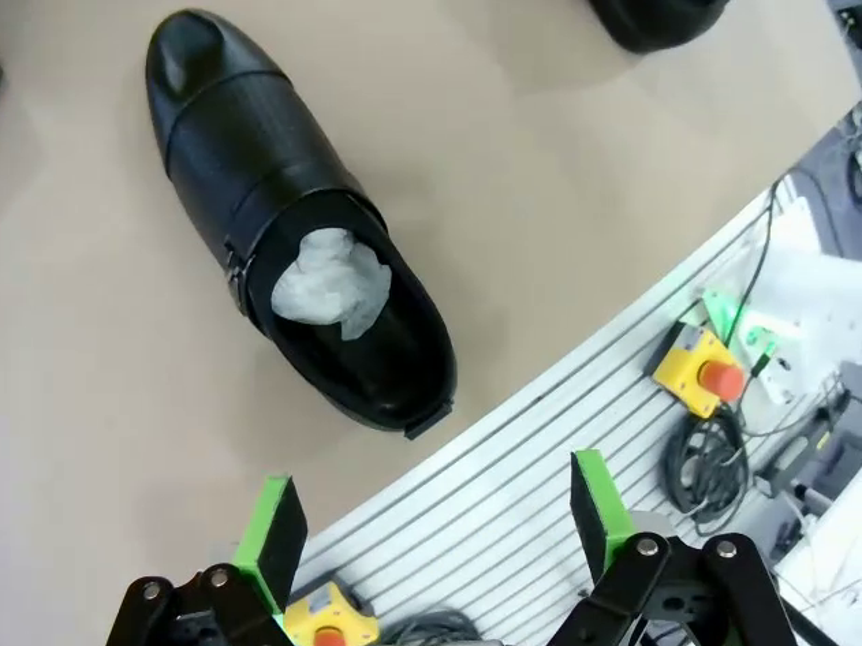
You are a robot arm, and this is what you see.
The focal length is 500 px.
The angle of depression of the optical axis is 74°.
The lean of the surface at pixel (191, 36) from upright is 75°.
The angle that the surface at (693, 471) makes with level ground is 7°.
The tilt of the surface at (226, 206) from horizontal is 43°.
